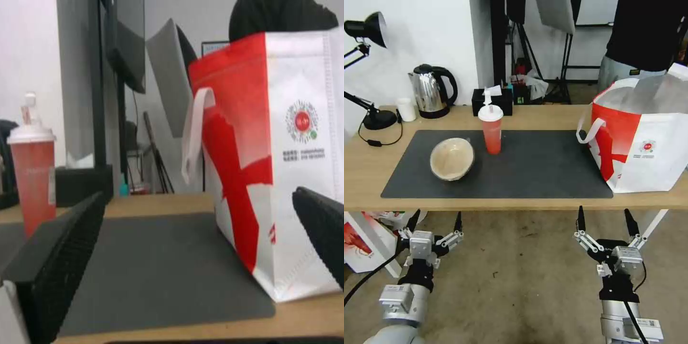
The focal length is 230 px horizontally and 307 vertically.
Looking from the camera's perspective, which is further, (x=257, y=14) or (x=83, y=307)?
(x=257, y=14)

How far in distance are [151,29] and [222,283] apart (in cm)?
310.4

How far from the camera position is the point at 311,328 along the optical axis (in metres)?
0.27

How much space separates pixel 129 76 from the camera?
3.988 ft

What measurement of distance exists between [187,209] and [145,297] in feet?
1.31

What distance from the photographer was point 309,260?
315mm

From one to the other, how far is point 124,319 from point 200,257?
18.5cm

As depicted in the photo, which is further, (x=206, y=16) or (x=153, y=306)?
(x=206, y=16)

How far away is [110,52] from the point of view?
2.750 ft

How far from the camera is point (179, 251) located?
47.0cm

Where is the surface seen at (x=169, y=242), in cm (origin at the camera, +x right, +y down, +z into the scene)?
(-0.5, 11.7, 51.0)

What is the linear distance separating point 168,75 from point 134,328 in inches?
68.23

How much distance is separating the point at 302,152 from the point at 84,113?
0.95 metres

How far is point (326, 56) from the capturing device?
32.0 cm

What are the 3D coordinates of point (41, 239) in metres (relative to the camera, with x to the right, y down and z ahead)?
(-0.049, 0.019, 0.088)

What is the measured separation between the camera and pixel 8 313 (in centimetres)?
6.5

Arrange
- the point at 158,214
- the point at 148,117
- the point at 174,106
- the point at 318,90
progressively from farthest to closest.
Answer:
1. the point at 148,117
2. the point at 174,106
3. the point at 158,214
4. the point at 318,90

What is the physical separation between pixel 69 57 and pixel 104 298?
81.1 cm

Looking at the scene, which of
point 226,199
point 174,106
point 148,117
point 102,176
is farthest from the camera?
point 148,117

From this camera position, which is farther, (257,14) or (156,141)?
(156,141)

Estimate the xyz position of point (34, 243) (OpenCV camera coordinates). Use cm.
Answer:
(-5.1, 2.0, 8.6)

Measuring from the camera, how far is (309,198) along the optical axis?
0.349 ft

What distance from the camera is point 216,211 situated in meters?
0.47
